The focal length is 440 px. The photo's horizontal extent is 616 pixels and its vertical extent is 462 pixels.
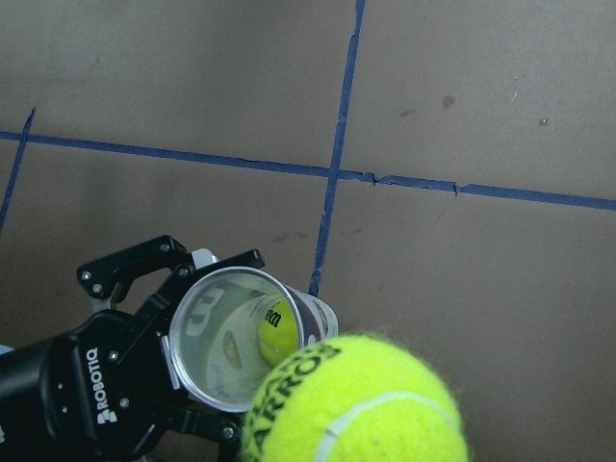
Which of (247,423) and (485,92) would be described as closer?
(247,423)

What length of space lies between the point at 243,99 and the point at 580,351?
42.4 centimetres

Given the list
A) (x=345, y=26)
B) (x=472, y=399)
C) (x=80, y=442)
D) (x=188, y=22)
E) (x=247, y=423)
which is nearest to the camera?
(x=247, y=423)

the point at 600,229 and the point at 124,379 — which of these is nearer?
the point at 124,379

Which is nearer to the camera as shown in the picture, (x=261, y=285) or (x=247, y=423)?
(x=247, y=423)

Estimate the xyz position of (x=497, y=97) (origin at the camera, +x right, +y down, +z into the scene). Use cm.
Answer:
(19.2, -13.5, 45.4)

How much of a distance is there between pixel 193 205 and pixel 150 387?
0.277 m

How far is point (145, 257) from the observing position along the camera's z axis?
0.865ft

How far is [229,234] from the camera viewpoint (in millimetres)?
482

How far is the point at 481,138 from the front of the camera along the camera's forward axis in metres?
0.450

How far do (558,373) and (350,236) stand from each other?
227 millimetres

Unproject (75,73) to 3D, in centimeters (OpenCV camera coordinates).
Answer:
(-29.3, -19.6, 55.8)

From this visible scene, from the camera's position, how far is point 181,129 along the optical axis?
20.30 inches

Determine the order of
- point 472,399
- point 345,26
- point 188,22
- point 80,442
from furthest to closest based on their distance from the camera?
1. point 188,22
2. point 345,26
3. point 472,399
4. point 80,442

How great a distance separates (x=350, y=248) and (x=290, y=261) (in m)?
0.065

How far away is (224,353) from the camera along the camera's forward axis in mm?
283

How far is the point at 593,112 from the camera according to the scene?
434mm

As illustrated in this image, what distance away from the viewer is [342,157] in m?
0.474

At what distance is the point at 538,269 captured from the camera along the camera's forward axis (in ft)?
1.373

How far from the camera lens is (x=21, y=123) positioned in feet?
1.835

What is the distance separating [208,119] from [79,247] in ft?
0.687

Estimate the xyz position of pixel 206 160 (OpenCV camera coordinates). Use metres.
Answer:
(-0.116, -0.078, 0.504)

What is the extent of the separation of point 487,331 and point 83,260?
44.0cm
